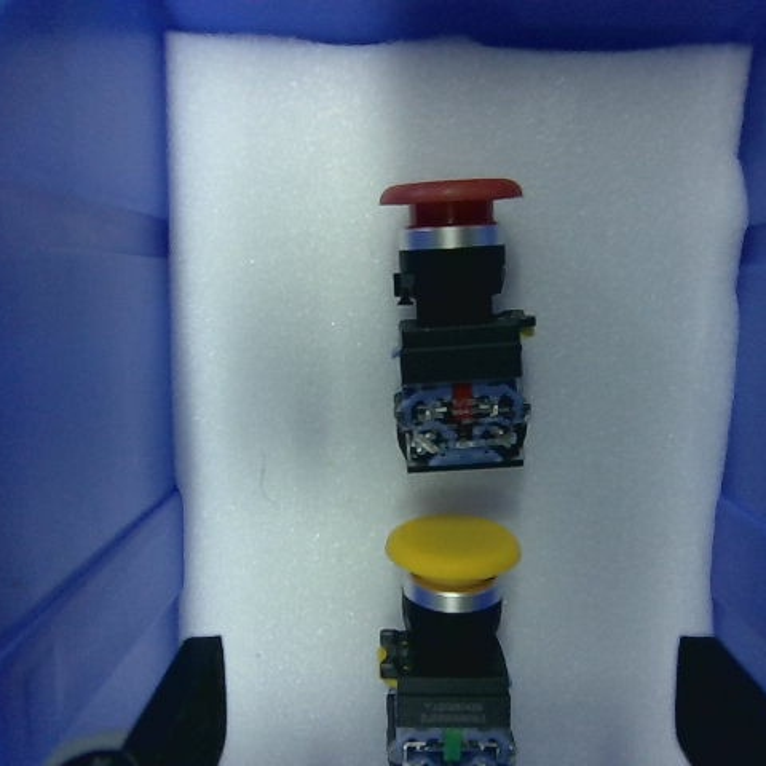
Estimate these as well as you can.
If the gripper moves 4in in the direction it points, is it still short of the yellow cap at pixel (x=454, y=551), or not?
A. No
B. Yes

A

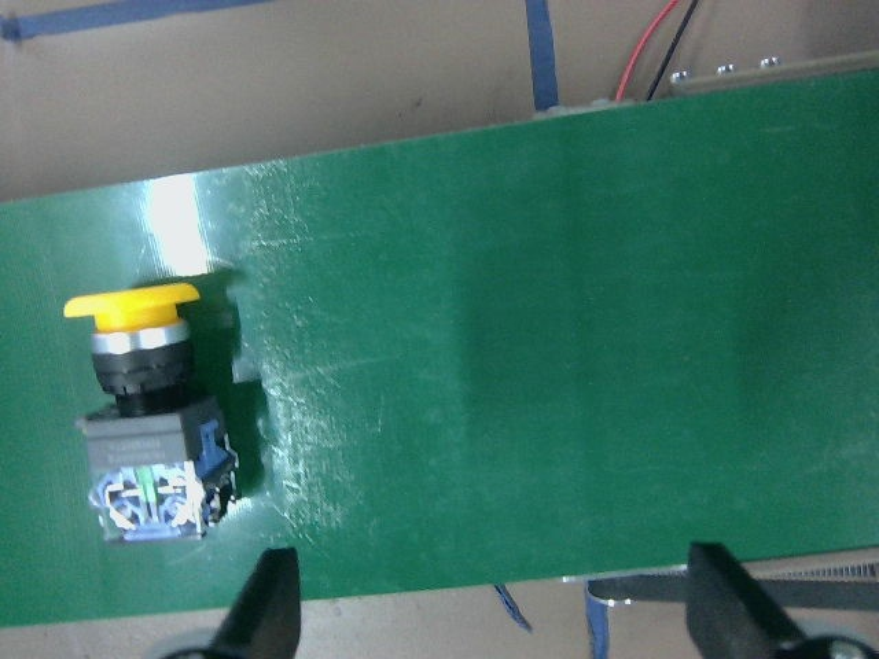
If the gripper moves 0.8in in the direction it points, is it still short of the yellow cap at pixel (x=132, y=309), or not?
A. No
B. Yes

B

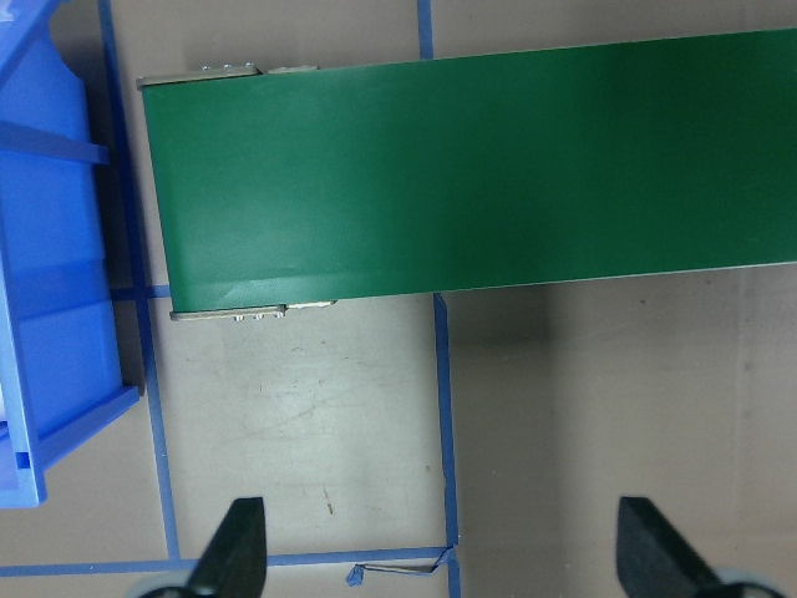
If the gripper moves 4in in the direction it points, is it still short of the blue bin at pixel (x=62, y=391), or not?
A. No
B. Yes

B

